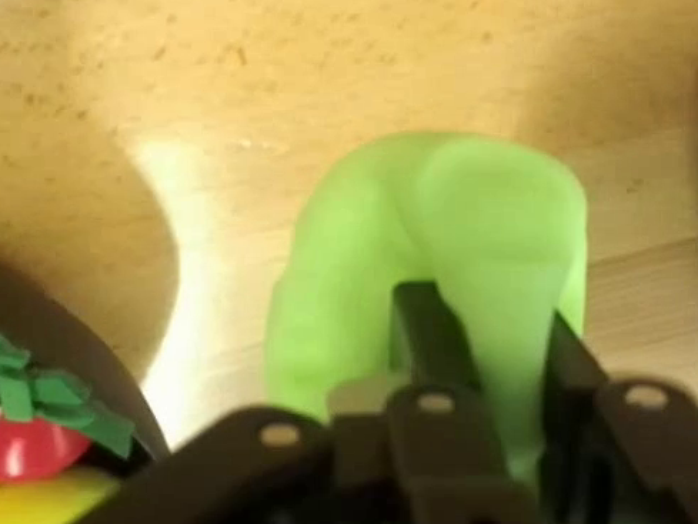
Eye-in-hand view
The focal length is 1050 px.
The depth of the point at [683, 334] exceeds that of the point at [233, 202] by 62 millimeters.
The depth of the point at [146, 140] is 291 millimeters.
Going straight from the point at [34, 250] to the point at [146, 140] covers 49 millimeters.
